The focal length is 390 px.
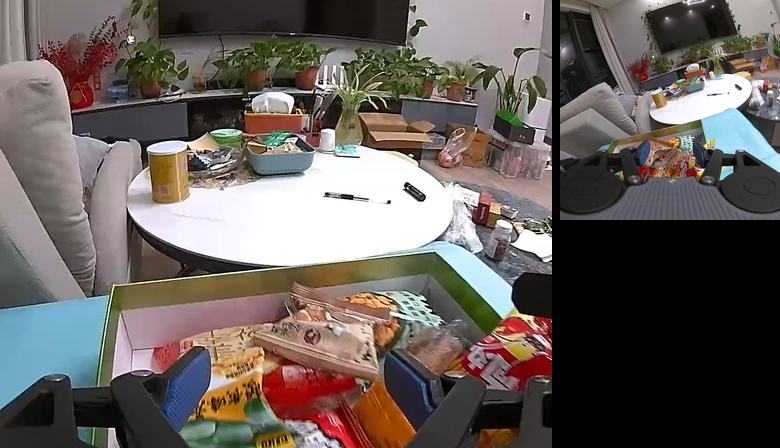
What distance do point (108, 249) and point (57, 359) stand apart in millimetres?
365

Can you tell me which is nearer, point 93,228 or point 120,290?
point 120,290

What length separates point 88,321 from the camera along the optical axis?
1.109 ft

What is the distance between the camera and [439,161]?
7.773 ft

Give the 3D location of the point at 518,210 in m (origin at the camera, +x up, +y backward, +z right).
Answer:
(0.058, -1.043, 0.738)

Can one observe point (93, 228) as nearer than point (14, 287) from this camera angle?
No

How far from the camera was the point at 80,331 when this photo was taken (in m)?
0.32

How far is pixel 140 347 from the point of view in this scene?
0.992 ft

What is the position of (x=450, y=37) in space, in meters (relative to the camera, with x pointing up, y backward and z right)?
(1.396, -2.446, 1.237)

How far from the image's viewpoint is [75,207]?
18.71 inches

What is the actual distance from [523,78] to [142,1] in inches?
113.37

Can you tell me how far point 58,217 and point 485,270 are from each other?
530 millimetres

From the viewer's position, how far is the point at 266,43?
2.15 m

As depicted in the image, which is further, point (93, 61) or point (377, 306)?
point (93, 61)

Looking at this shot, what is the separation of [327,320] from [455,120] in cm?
270.8

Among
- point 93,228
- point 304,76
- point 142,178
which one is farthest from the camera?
point 304,76

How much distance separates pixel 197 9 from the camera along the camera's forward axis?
203.1 centimetres

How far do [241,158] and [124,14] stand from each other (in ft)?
5.34

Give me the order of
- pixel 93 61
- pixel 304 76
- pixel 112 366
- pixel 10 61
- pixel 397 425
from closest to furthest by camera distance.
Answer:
pixel 397 425 < pixel 112 366 < pixel 10 61 < pixel 93 61 < pixel 304 76

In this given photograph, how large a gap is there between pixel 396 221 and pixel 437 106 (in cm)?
205.1

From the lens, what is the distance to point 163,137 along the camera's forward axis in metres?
2.16

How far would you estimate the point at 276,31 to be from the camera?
220.0 centimetres

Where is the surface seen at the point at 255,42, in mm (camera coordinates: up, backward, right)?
(1110, -2226, -133)
